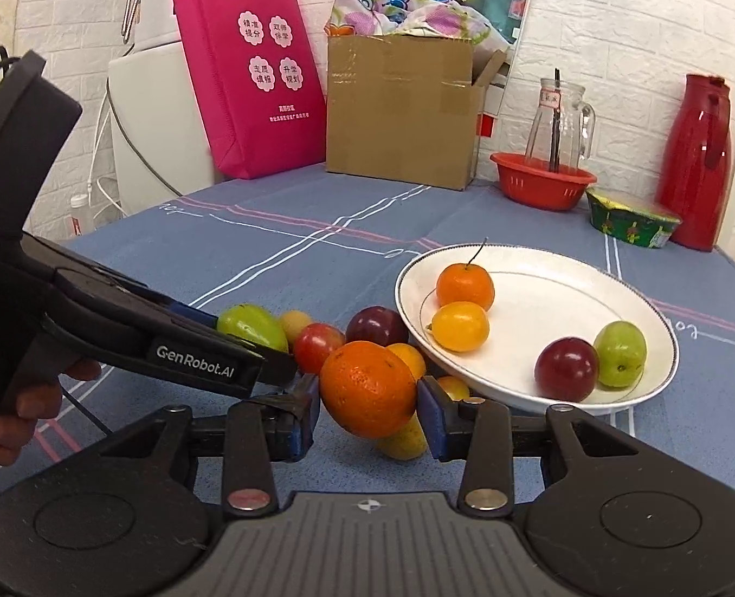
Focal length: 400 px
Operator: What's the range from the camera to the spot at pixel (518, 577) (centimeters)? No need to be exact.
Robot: 4 cm
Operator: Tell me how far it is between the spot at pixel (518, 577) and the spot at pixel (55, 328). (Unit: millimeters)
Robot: 125 mm
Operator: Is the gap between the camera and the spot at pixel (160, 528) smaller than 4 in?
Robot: Yes
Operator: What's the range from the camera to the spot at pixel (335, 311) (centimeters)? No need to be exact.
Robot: 28 cm
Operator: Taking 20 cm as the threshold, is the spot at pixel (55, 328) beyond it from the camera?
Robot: No
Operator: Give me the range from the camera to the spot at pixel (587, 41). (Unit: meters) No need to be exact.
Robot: 0.52 m
